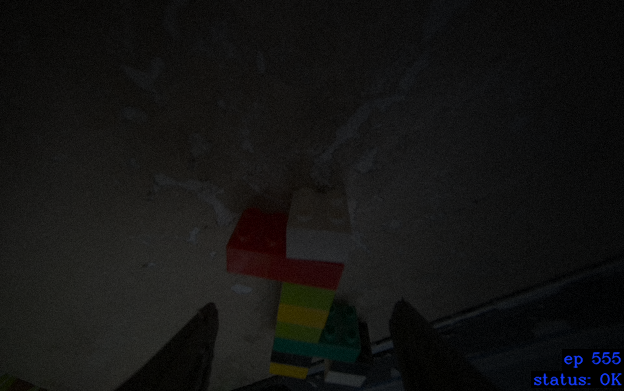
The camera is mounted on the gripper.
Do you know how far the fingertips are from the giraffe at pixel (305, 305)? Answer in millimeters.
43

